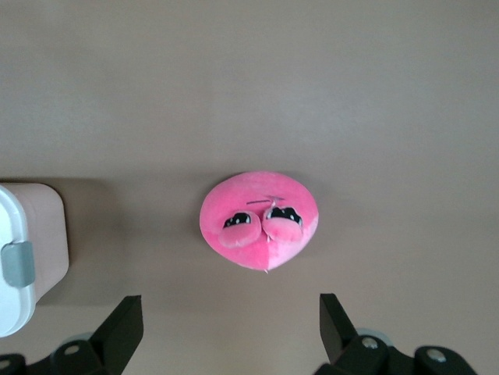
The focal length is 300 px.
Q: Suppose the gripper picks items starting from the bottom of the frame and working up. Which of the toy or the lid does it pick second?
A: the toy
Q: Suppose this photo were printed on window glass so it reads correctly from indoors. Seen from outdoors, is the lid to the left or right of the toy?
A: right
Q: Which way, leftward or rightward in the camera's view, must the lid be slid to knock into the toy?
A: rightward
